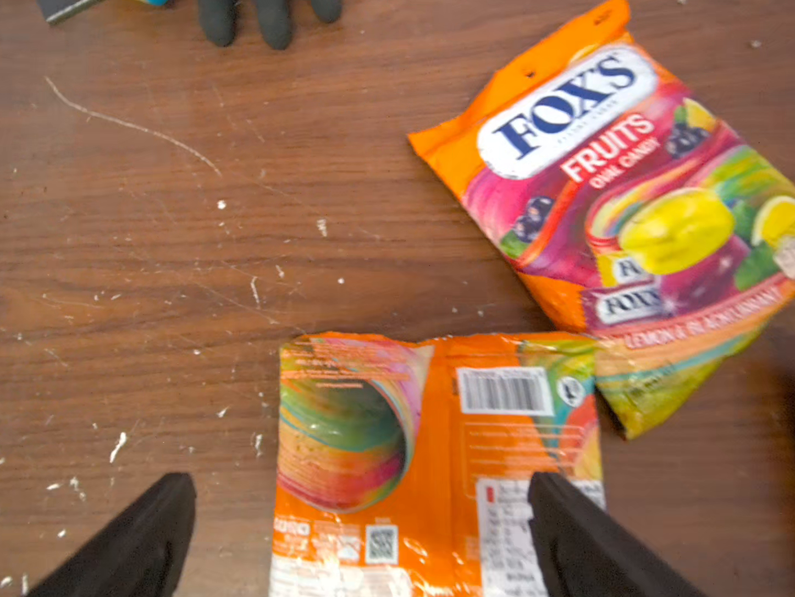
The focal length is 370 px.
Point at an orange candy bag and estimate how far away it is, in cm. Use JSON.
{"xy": [660, 239], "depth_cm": 16.6}
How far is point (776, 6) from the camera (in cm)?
22.5
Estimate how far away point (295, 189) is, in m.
0.211
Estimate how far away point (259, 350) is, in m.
0.187
